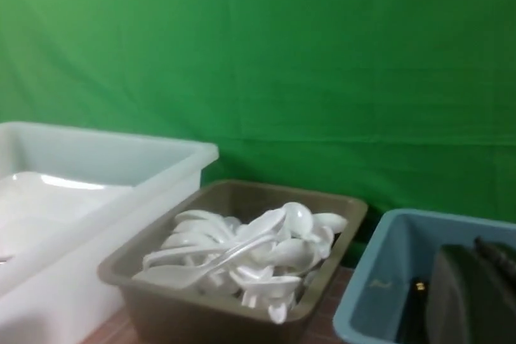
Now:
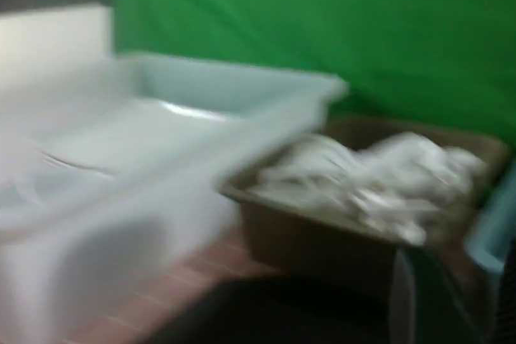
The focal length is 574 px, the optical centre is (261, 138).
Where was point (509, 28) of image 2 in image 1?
[361, 101]
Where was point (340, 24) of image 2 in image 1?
[214, 97]
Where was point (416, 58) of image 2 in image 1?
[284, 127]
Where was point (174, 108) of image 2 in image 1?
[53, 181]
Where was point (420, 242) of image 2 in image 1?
[290, 314]
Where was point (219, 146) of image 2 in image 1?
[99, 232]
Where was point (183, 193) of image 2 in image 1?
[64, 283]
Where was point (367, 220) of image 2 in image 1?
[243, 296]
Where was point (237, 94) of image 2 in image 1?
[118, 165]
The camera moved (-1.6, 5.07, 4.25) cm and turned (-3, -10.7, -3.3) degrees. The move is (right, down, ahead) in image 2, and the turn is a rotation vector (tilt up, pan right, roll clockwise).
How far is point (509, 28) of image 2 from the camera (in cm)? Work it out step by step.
Same point in image 1: (361, 101)
Lens distortion: small
Without the rotation = (361, 101) rotated by (3, 10.7, 3.3) degrees = (480, 77)
Shift in y = 77 - 28 = 49 px
Pixels from centre = 77 - 138 = -61 px
Depth = (focal length * move down - pixels from centre * move ahead) / shift = (574 * 5.07 - (-61) * 4.25) / 49 = (2910.18 - (-259.25)) / 49 = 3169.43 / 49 = 64.7 cm
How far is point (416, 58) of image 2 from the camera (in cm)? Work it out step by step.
Same point in image 1: (284, 127)
Lens distortion: small
Without the rotation = (284, 127) rotated by (3, 10.7, 3.3) degrees = (395, 101)
Shift in y = 101 - 58 = 43 px
Pixels from centre = 101 - 138 = -37 px
Depth = (focal length * move down - pixels from centre * move ahead) / shift = (574 * 5.07 - (-37) * 4.25) / 43 = (2910.18 - (-157.25)) / 43 = 3067.43 / 43 = 71.3 cm
